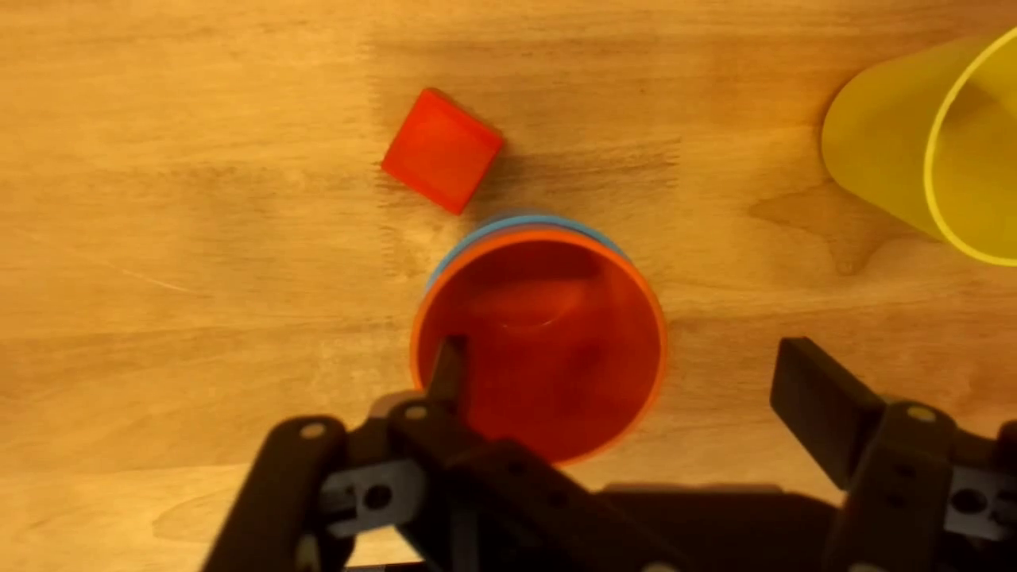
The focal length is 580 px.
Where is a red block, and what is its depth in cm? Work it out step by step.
Location: (442, 149)
Opposite edges: (402, 126), (482, 176)
Size in the image = √((482 − 402)² + (176 − 126)²) = 94 px
Physical size ≈ 3.7 cm
Depth = focal length × physical size ÷ size in the image = 580 × 3.7 ÷ 94 = 22.8 cm
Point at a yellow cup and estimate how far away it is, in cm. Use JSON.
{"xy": [919, 125], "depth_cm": 18.3}
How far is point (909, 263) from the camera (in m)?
0.280
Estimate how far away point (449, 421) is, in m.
0.113
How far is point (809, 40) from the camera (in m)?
0.247
